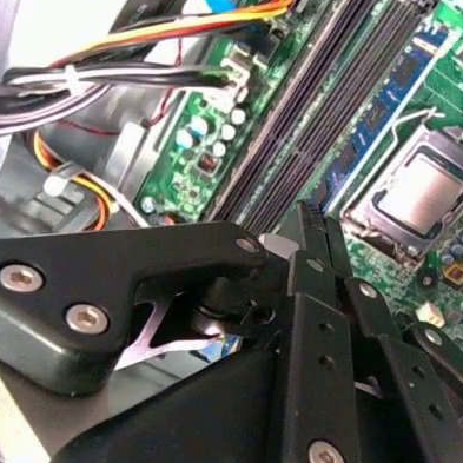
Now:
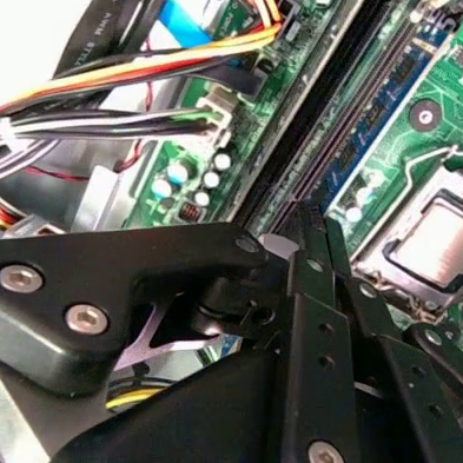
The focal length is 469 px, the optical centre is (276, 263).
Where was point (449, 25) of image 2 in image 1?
[428, 3]
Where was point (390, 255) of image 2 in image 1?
[378, 204]
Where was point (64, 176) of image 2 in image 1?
[97, 131]
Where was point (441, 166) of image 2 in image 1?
[422, 126]
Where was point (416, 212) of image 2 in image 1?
[400, 166]
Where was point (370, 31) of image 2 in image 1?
[364, 7]
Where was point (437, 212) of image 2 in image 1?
[419, 166]
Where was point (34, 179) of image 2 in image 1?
[72, 133]
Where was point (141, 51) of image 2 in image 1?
[182, 13]
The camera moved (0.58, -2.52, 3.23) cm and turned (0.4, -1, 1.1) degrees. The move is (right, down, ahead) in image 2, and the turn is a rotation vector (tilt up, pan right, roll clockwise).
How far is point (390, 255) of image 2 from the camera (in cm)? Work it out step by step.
In image 1: (378, 204)
Lens distortion: small
Without the rotation = (378, 204) rotated by (-0.4, 1, -1.1) degrees = (385, 205)
Parallax in y = 205 − 255 = -50 px
Pixels from centre = 205 − 263 = -58 px
Depth = (focal length × move down − pixels from centre × move ahead) / parallax = (469 × (-2.52) − (-58) × 3.23) / (-50) = (-1181.88 − (-187.34)) / (-50) = -994.54 / (-50) = 19.9 cm
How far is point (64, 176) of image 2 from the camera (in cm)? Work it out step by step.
In image 1: (97, 131)
Lens distortion: small
Without the rotation = (97, 131) rotated by (-0.4, 1, -1.1) degrees = (104, 139)
Parallax in x = 104 − 64 = 40 px
Pixels from centre = 104 − 276 = -172 px
Depth = (focal length × move right − pixels from centre × move ahead) / parallax = (469 × 0.58 − (-172) × 3.23) / 40 = (272.02 − (-555.56)) / 40 = 827.58 / 40 = 20.7 cm
